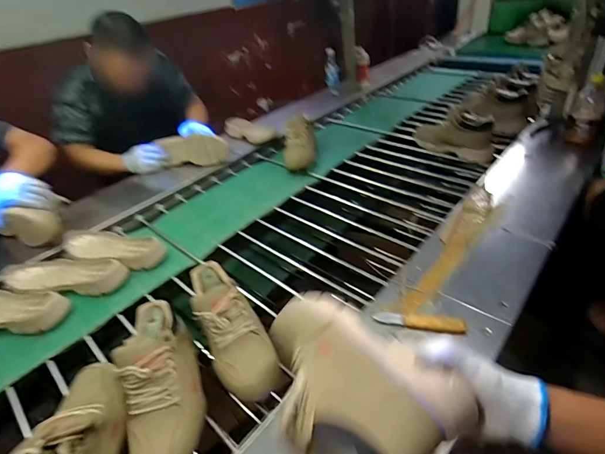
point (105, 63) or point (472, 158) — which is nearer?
point (472, 158)

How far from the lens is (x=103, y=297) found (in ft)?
2.814

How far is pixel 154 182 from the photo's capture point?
138.2cm

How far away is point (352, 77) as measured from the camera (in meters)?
1.686

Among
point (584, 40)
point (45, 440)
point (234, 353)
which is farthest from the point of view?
point (584, 40)

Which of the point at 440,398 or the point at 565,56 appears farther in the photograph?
the point at 565,56

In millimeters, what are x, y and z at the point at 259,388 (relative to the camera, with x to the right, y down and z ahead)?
(-68, 268, 589)

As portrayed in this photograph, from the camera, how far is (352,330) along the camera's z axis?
422mm

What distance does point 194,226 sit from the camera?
102.7 cm

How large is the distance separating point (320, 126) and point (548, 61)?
885mm

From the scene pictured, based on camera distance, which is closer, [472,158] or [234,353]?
[234,353]

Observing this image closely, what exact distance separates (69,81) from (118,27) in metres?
0.270

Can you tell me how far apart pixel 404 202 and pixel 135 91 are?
47.14 inches

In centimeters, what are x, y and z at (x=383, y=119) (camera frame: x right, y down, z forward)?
(36.8, -47.8, 154.1)

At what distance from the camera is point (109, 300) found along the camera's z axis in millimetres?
852

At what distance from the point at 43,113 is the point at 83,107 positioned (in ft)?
0.423

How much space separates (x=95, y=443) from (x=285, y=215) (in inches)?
26.51

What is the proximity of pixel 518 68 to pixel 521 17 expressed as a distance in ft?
3.701

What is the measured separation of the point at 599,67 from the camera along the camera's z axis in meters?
0.964

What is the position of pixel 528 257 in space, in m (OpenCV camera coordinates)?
(0.493, 0.066, 0.718)

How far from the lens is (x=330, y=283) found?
0.784 m

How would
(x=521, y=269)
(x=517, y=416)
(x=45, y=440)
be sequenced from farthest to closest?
(x=521, y=269)
(x=45, y=440)
(x=517, y=416)

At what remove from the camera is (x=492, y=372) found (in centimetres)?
35.3
